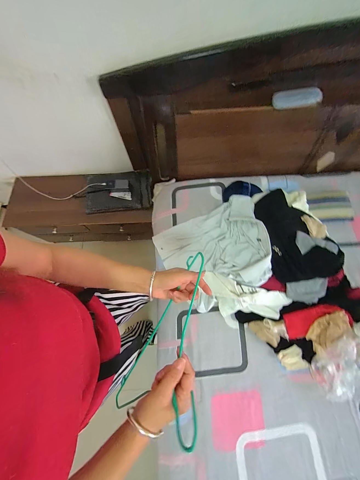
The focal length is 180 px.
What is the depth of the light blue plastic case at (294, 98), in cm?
69.5
